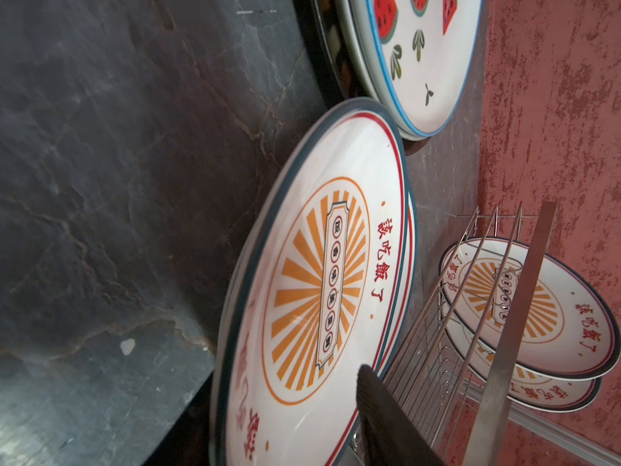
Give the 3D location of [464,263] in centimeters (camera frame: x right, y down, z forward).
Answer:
(21.2, 3.9, 38.0)

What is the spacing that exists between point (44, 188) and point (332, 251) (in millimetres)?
126

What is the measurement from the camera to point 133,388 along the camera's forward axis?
110 millimetres

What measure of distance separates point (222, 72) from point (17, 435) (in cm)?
15.0

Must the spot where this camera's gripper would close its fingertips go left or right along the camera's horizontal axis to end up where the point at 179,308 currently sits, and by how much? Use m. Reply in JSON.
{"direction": "left", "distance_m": 0.054}

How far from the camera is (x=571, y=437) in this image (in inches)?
27.57

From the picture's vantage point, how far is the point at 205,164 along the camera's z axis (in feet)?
0.383

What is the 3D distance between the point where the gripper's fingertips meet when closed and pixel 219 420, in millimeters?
26

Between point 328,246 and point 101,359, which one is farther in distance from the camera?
point 328,246

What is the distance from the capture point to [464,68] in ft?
0.786

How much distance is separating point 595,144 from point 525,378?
1.108 ft

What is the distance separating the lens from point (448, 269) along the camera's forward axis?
1.195 ft

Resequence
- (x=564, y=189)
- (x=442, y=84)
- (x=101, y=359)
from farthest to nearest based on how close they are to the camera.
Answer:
(x=564, y=189), (x=442, y=84), (x=101, y=359)

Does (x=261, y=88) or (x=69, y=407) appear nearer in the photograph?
(x=69, y=407)

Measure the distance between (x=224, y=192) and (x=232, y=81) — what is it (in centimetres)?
4.8

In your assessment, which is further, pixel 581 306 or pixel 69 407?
pixel 581 306

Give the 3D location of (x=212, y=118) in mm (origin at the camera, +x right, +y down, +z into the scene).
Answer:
(-45, -49, 116)

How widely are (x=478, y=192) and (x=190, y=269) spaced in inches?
23.46

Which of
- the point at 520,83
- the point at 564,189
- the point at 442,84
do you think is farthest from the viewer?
the point at 564,189

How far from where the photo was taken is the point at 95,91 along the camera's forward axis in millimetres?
84

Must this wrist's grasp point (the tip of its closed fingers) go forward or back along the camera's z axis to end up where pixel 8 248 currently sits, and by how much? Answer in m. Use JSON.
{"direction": "back", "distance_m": 0.019}

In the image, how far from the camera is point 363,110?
0.129 m

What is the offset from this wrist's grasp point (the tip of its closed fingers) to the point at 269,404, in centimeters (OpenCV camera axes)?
(-1.3, 2.8, 3.3)

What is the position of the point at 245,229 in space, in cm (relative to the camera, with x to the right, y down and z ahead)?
(-3.5, -0.2, 14.0)

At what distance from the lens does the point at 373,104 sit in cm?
13.4

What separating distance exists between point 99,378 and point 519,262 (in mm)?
465

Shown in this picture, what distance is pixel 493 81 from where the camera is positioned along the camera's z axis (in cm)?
45.5
